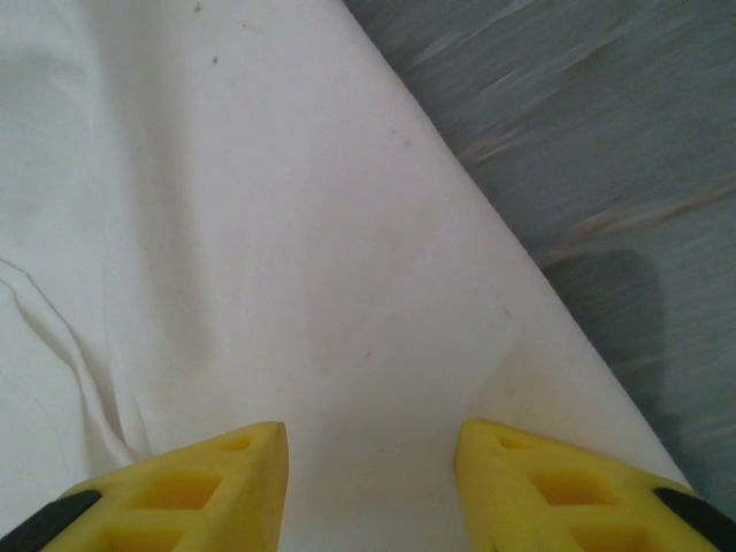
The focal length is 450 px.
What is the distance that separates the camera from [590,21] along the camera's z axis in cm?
9.2

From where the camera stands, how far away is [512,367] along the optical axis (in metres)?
0.086

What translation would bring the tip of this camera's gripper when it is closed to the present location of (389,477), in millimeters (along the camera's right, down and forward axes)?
(3, 9, 2)

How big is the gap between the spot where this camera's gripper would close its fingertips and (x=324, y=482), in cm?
1.8

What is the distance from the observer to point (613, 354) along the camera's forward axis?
0.087m

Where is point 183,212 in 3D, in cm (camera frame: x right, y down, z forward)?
(-4.9, -1.6, 11.6)

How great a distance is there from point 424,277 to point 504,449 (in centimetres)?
3.5

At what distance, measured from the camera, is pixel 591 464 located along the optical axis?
0.231 ft

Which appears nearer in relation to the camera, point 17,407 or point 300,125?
point 300,125

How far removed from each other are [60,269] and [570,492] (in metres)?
0.159

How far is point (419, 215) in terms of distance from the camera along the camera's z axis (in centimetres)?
9.3

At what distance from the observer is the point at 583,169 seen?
3.58 inches

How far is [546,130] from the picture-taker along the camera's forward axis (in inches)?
3.71

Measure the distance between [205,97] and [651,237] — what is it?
104 millimetres

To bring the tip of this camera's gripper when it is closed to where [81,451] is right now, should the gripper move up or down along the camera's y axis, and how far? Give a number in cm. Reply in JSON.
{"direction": "down", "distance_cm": 2.0}

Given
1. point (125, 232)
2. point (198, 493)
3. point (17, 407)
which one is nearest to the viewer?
point (198, 493)

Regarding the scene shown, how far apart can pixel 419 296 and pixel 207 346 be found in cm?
5.8

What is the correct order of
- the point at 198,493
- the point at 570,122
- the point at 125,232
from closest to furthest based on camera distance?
the point at 198,493 → the point at 570,122 → the point at 125,232

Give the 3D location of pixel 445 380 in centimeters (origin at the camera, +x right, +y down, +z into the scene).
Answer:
(1.5, 2.2, 9.0)

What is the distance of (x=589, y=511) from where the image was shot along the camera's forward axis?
59 millimetres

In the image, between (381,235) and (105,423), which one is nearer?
(381,235)

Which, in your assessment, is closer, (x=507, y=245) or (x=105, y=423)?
(x=507, y=245)

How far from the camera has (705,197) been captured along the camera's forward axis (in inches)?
3.24

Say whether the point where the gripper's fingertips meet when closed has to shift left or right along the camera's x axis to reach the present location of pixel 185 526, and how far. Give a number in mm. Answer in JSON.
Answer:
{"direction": "left", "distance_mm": 24}

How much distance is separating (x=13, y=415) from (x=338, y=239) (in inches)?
5.49

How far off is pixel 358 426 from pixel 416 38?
91 millimetres

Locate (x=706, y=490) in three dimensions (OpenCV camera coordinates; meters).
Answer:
(0.059, 0.039, 0.079)
